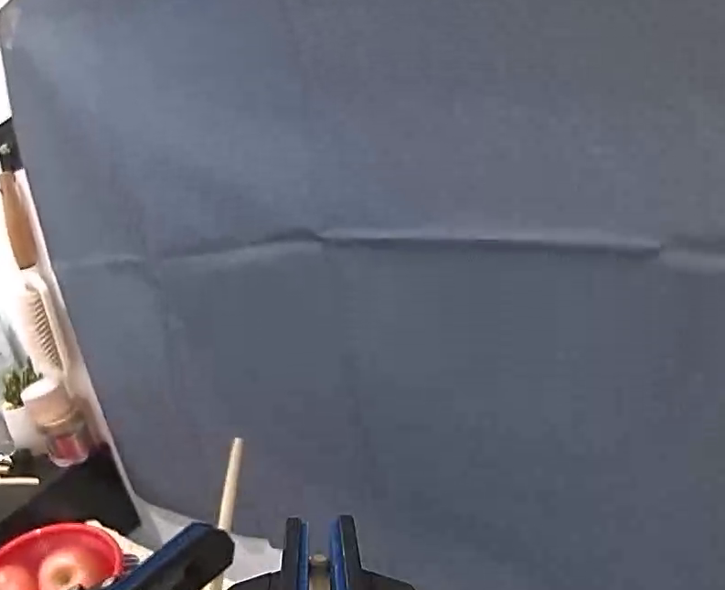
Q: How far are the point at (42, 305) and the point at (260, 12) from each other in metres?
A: Approximately 0.425 m.
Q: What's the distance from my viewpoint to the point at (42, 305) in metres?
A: Approximately 0.569 m.
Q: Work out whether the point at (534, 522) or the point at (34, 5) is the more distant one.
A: The point at (34, 5).
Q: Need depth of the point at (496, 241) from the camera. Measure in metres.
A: Approximately 0.310 m.
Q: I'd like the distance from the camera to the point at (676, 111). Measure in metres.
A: Approximately 0.237 m.
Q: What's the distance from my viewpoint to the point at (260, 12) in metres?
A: Approximately 0.332 m.
